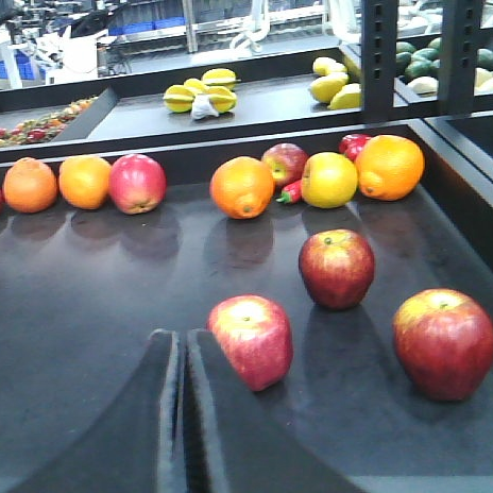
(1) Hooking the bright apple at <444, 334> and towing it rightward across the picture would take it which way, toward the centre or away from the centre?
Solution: away from the centre
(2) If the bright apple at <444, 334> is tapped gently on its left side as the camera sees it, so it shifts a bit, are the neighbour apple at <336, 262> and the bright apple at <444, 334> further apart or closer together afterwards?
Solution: further apart
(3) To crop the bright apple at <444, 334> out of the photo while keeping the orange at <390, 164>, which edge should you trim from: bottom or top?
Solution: bottom
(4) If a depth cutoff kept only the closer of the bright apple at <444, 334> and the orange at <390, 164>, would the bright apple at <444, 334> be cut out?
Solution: no
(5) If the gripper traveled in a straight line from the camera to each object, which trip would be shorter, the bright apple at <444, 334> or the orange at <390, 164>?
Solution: the bright apple
